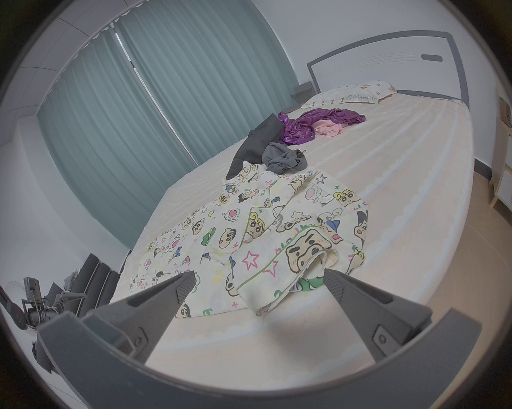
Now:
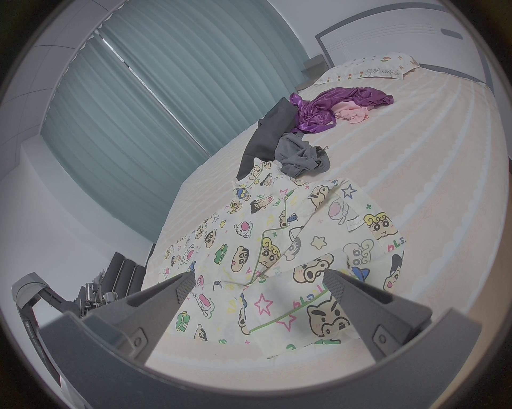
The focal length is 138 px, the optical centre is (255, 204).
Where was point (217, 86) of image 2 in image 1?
[212, 101]
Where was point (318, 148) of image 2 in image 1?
[297, 151]
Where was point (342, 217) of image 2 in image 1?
[316, 198]
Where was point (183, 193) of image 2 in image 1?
[168, 196]
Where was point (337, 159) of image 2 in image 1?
[313, 161]
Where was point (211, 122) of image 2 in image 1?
[202, 133]
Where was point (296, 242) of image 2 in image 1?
[279, 218]
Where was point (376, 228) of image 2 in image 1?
[343, 200]
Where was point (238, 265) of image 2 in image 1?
[225, 242]
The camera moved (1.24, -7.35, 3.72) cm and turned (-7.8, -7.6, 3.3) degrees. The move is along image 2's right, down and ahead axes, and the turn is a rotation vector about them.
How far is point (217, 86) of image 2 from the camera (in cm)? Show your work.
Match in image 1: (212, 101)
Lens distortion: too large to triangulate
Depth ≈ 109.6 cm
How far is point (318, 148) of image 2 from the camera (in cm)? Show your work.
Match in image 1: (297, 151)
Lens distortion: too large to triangulate
Depth ≈ 26.9 cm
